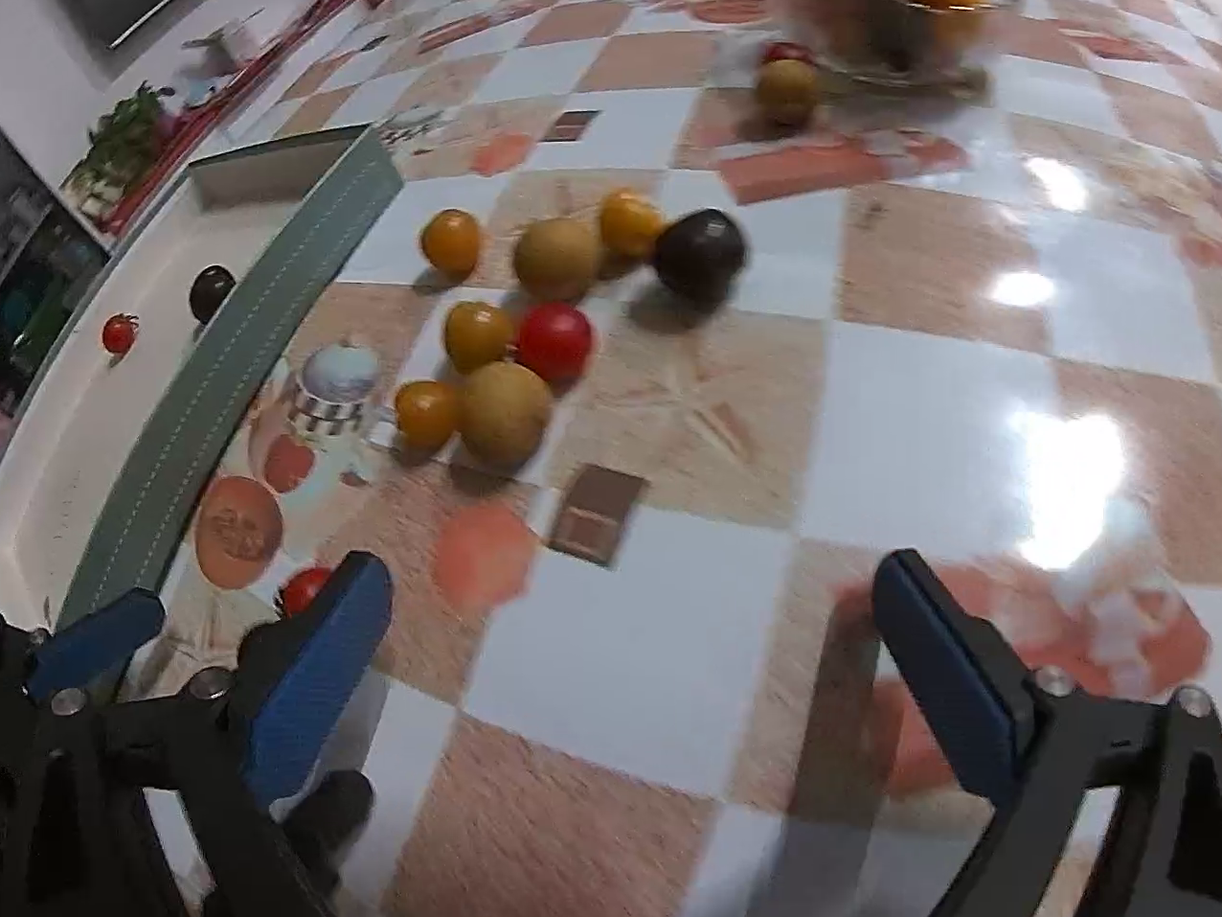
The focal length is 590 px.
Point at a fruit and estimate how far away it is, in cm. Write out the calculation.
Location: (477, 332)
Edges: (444, 347), (508, 318)
Apparent size = √((508 − 444)² + (347 − 318)²) = 70 px
Physical size ≈ 2.1 cm
Distance = focal length × physical size / apparent size = 590 × 2.1 / 70 = 17.7 cm
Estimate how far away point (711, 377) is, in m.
0.156
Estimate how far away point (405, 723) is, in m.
0.124
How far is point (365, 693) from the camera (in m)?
0.131
